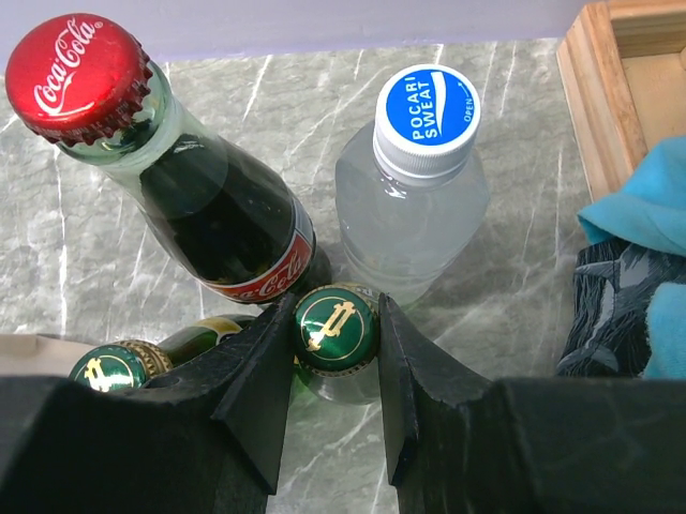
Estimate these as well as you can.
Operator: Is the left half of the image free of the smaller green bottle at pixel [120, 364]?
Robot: no
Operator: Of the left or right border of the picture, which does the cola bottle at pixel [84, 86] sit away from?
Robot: right
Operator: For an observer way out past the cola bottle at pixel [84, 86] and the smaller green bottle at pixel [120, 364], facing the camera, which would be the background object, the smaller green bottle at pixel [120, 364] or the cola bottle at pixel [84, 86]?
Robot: the cola bottle
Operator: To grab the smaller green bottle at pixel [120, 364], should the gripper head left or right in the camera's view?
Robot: left
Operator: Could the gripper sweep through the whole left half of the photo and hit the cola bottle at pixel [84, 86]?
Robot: yes
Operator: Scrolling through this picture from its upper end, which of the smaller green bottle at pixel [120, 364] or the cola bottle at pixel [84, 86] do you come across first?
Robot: the cola bottle
